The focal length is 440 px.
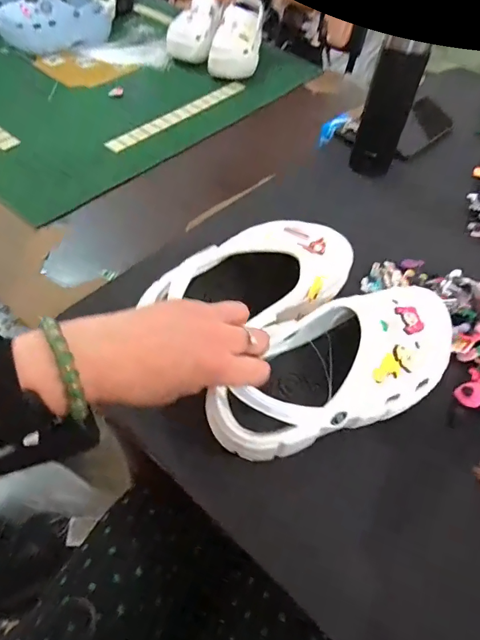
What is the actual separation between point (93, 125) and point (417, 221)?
0.69 m

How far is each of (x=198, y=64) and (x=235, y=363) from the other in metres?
1.04

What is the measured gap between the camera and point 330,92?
1069mm

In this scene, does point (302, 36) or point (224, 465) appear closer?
point (224, 465)

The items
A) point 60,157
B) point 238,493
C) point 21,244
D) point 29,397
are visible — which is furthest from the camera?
point 60,157

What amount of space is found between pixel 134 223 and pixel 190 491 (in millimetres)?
471

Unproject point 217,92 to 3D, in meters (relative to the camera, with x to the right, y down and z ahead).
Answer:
(-0.053, -0.534, 1.019)

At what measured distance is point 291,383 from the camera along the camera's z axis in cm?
38.2

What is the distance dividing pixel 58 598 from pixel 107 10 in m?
1.27

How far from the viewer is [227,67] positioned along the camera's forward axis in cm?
102.2

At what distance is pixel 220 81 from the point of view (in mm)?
1049

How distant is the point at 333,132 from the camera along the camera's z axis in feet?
2.52

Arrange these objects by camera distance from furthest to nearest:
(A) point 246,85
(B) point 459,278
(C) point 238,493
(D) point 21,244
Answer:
(A) point 246,85, (D) point 21,244, (B) point 459,278, (C) point 238,493

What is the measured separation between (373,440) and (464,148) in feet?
1.80

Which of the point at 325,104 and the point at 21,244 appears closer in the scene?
the point at 21,244

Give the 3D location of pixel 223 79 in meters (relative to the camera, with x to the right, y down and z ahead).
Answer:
(-0.039, -0.576, 1.041)

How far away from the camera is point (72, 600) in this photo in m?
0.46

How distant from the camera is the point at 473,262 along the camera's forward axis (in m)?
0.58

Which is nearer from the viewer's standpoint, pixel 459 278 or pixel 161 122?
pixel 459 278

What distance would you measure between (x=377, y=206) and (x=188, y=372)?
479 millimetres

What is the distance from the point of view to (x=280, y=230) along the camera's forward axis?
17.55 inches

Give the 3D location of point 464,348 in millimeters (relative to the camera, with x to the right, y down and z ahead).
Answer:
(243, 31, 470)

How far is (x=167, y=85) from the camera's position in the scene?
3.474ft
